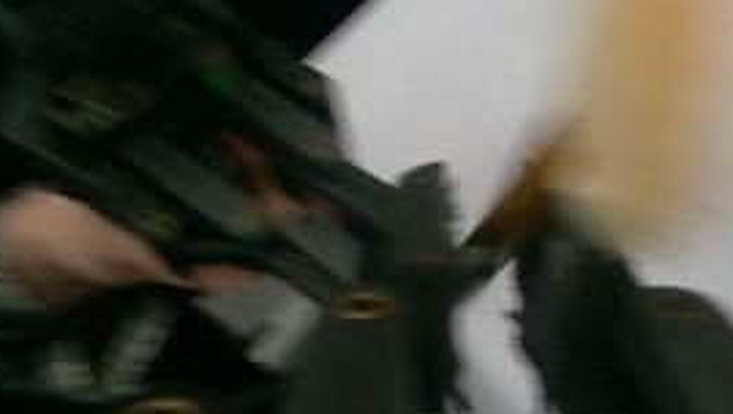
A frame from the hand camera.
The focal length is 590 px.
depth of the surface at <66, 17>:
147 millimetres.
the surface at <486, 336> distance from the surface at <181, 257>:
136 millimetres.
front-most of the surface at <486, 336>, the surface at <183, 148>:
The surface at <183, 148>.
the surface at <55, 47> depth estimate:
151 millimetres.
